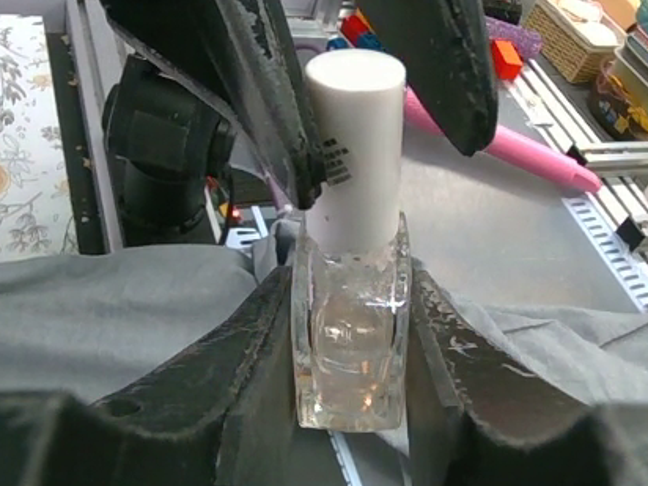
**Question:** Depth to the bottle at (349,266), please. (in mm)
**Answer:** ~116 mm

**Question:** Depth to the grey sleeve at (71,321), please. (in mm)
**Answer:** ~426 mm

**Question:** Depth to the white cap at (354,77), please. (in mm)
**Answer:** ~100 mm

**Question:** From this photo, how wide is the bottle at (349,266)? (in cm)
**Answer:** ~1.9 cm

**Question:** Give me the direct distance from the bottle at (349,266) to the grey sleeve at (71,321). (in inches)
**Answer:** ~14.4 in

